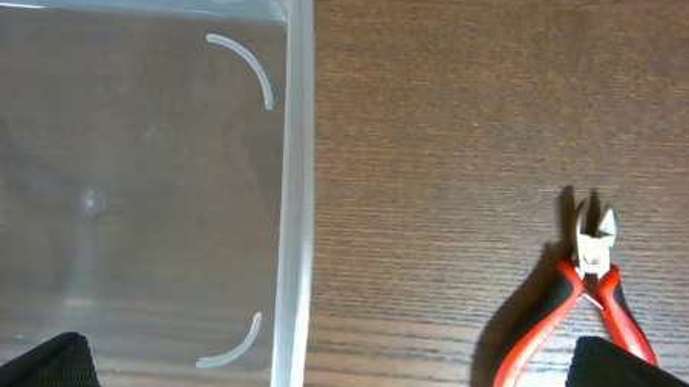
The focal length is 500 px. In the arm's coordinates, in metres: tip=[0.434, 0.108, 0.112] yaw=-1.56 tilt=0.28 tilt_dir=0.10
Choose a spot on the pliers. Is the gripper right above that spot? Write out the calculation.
Pliers: pixel (591, 265)
Spot straight below the gripper: (334, 216)
Offset right in the picture ≈ 0.107 m
Offset up in the picture ≈ -0.016 m
Picture right, in the arm's axes = (cos(yaw), sin(yaw)) = (cos(-1.56), sin(-1.56)) = (0.011, -1.000)
Picture up, in the arm's axes = (-sin(yaw), cos(yaw)) = (1.000, 0.011)
Move = offset right * picture right + offset up * picture up = 0.107 * (0.011, -1.000) + (-0.016) * (1.000, 0.011) = (-0.015, -0.107) m
Target = tip + move = (0.434, 0.108) + (-0.015, -0.107) = (0.419, 0.001) m
Length of the move = sqrt((-0.015)^2 + (-0.107)^2) = 0.108 m
Lined up (within 0.02 m)? 0.108 >= 0.02, so no
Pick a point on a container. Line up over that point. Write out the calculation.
Container: pixel (77, 39)
Spot straight below the gripper: (334, 216)
Offset right in the picture ≈ -0.108 m
Offset up in the picture ≈ 0.075 m
Picture right, in the arm's axes = (cos(yaw), sin(yaw)) = (cos(-1.56), sin(-1.56)) = (0.011, -1.000)
Picture up, in the arm's axes = (-sin(yaw), cos(yaw)) = (1.000, 0.011)
Move = offset right * picture right + offset up * picture up = -0.108 * (0.011, -1.000) + 0.075 * (1.000, 0.011) = (0.074, 0.109) m
Target = tip + move = (0.434, 0.108) + (0.074, 0.109) = (0.508, 0.217) m
Length of the move = sqrt(0.074^2 + 0.109^2) = 0.132 m
Lined up to begin with (within 0.02 m)? 0.132 >= 0.02, so no
